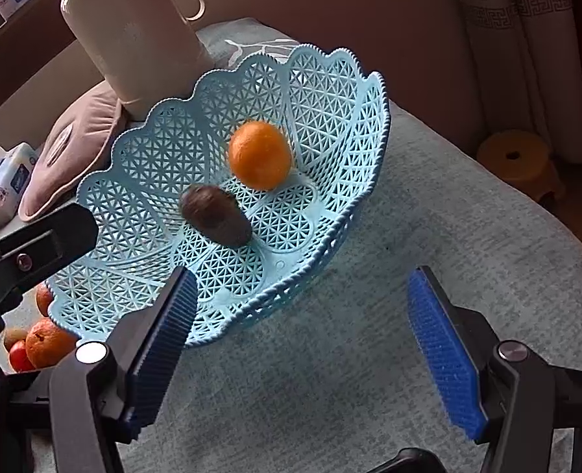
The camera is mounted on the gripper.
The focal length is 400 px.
Question: Which is closer to the camera if you compare the light blue lattice basket seen at x=148, y=170 and the dark brown avocado seen at x=215, y=222?
Answer: The dark brown avocado

Question: camera to the spot at x=380, y=287 distance pls
Give it in inches.
Answer: Roughly 6.7 inches

Question: Tell me the distance from the camera to the spot at x=405, y=240. Give it in inches.
Answer: Roughly 7.0 inches

Question: For this image, determine the depth of the cream thermos seen at x=127, y=26. Give it in inches.
Answer: Roughly 14.0 inches

Question: Ranking the spot at x=170, y=321 and the spot at x=350, y=355 by distance from the camera, which comes out farther?
Answer: The spot at x=350, y=355

Question: Is the distance from the camera to the spot at x=117, y=161 greater than the distance to the spot at x=0, y=150? Return a boolean.
Answer: False

Question: Depth reading at the spot at x=77, y=365? Give it in inches.
Answer: Roughly 2.9 inches

